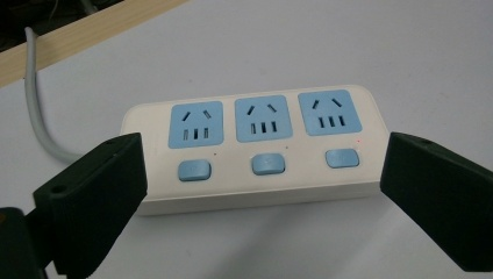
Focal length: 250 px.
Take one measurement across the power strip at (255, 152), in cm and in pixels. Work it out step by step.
Real size: about 7.2 cm
Edge pixels: (251, 94), (260, 204)
Apparent size = sqrt((260 - 251)^2 + (204 - 94)^2) = 110 px
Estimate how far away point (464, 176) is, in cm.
6.7
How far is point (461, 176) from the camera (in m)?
0.068
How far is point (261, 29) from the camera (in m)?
0.255
